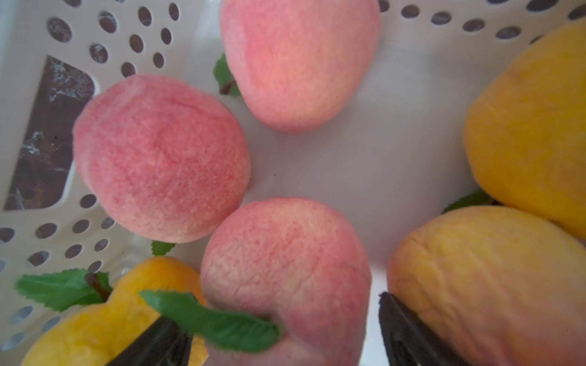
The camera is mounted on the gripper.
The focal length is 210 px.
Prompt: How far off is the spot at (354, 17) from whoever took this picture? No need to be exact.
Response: 3 in

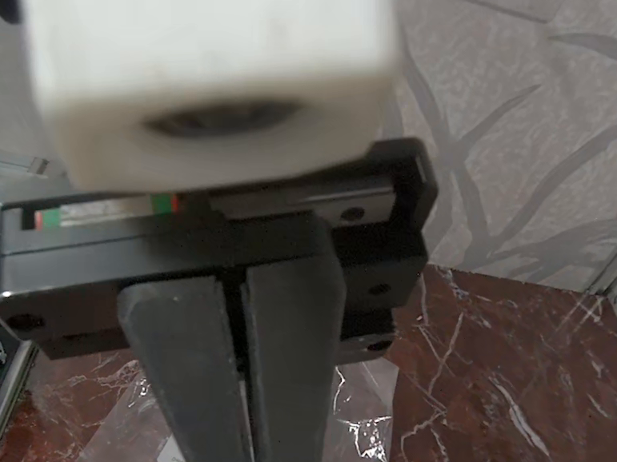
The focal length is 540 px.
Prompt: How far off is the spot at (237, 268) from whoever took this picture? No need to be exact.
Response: 4 in

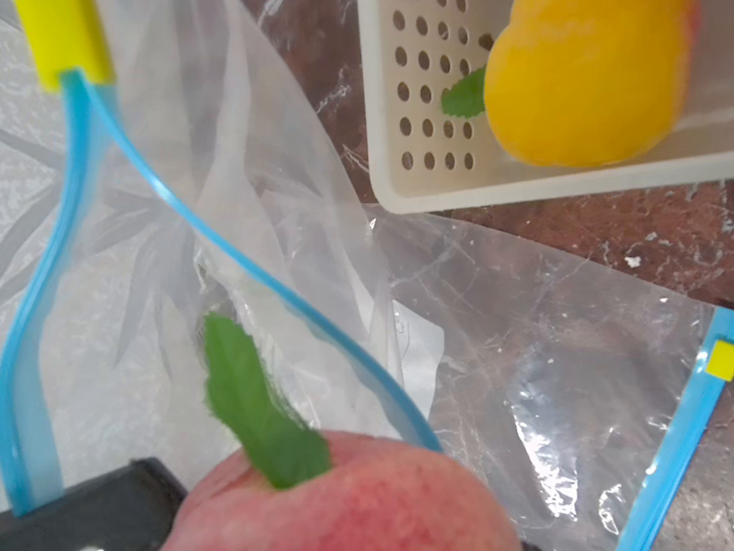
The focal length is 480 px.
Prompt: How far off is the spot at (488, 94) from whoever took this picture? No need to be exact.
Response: 8 in

